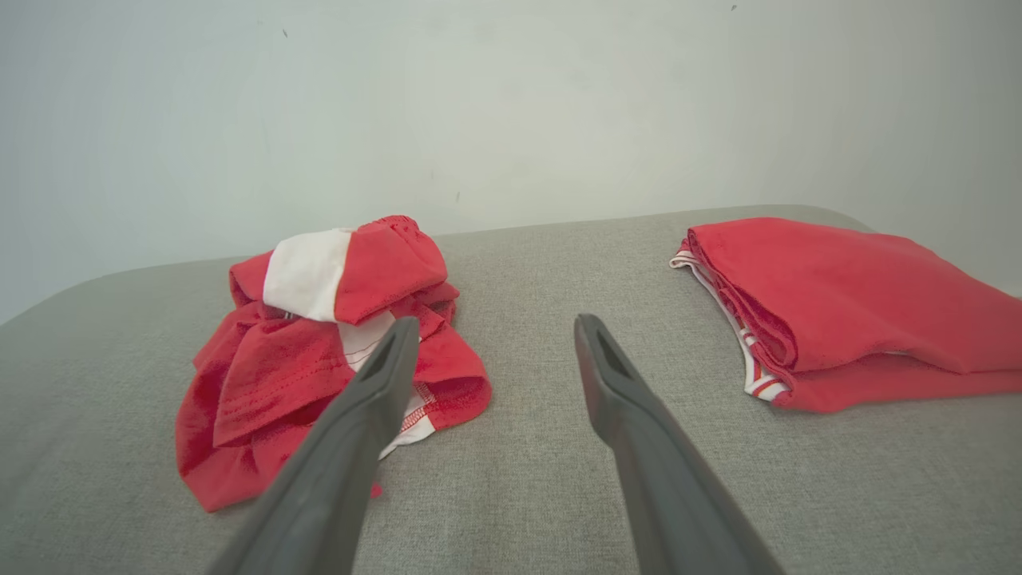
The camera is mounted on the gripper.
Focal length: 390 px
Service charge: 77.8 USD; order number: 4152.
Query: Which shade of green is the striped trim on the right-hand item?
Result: It is white and red, not green.
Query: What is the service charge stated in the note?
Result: The stated service charge is 77.8 USD.
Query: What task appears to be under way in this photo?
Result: Apparently handling or folding laundry.
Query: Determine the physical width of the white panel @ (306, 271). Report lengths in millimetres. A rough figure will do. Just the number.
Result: 37
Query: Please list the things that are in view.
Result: Two red and white garments, a grey fabric-like surface, a pale wall and two gripper fingers are in view.
